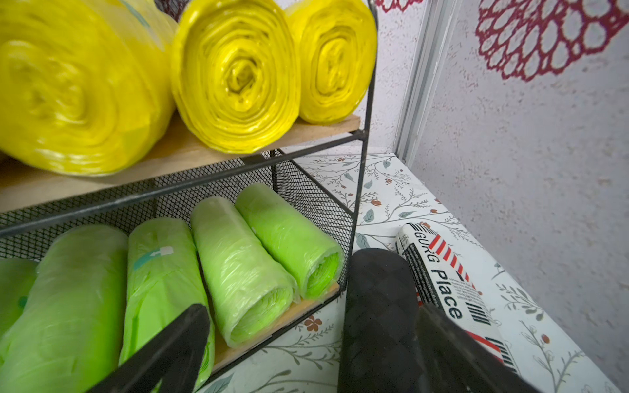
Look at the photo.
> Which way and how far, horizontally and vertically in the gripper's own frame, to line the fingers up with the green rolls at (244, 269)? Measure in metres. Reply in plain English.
In the tool frame, pointing the fingers straight at the green rolls at (244, 269) calls for a shift of 0.054m to the left and 0.041m down.
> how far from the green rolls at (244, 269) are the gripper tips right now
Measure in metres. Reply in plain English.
0.096m from the fingertips.
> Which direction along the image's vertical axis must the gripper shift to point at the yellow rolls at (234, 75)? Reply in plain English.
Shift up.
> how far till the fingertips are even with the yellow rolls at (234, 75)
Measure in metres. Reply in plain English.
0.024m more.
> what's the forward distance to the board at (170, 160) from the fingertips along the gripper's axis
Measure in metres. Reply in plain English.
0.020m.
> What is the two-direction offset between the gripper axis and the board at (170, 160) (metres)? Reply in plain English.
0.057m to the left and 0.059m up, then it's aligned.
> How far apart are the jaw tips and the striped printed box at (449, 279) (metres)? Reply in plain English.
It measures 0.164m.
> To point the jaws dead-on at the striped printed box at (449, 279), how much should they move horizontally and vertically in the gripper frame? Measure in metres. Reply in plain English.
In the gripper frame, pointing the fingers straight at the striped printed box at (449, 279) calls for a shift of 0.124m to the right and 0.068m down.
